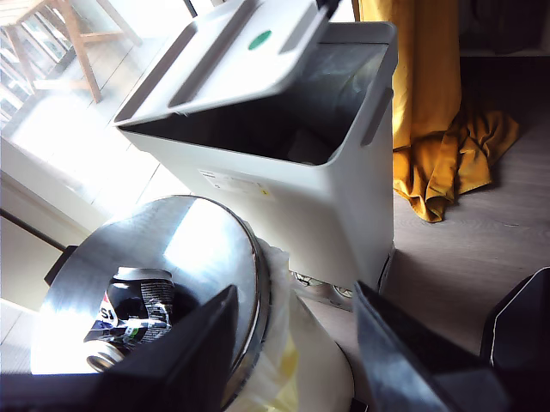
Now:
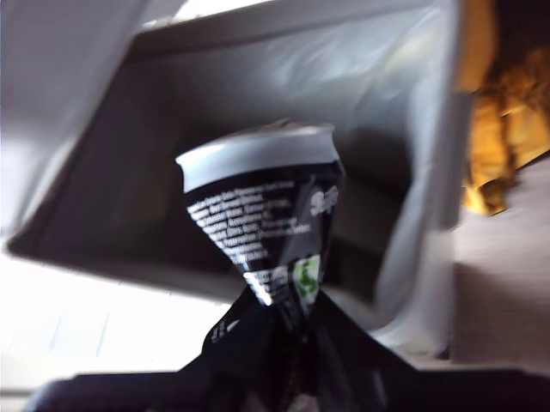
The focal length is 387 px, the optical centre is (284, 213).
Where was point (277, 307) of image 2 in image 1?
on the gripper
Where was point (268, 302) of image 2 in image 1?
moved
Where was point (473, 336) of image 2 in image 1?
[393, 302]
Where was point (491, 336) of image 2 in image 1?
[407, 305]
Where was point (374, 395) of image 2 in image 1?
on the gripper
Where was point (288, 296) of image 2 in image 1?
moved
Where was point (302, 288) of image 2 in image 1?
moved
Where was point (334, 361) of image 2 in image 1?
on the gripper
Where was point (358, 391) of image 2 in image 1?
on the gripper
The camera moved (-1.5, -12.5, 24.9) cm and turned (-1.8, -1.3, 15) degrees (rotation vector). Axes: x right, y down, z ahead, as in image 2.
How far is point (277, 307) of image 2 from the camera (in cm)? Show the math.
Same point in image 1: it moves with the camera, so can't triangulate
Estimated depth ≈ 10.7 cm
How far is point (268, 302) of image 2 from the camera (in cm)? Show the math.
Same point in image 1: it moved, so can't triangulate
Estimated depth ≈ 12.0 cm
